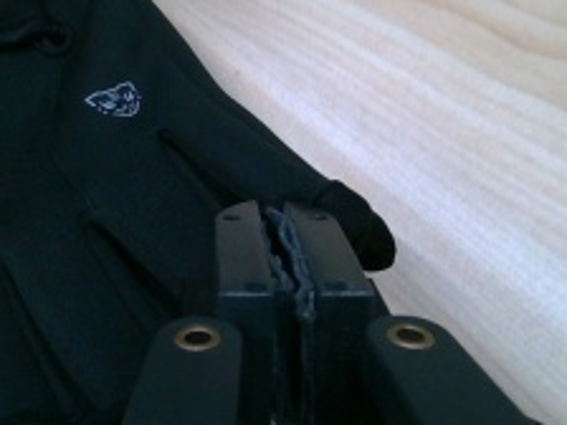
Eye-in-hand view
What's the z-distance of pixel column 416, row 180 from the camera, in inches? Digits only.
6.9
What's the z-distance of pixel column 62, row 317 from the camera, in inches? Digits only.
6.2
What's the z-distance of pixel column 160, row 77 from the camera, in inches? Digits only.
7.4
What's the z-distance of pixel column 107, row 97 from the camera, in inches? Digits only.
7.4
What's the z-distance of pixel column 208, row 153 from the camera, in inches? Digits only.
6.7
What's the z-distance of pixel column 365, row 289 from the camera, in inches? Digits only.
3.1
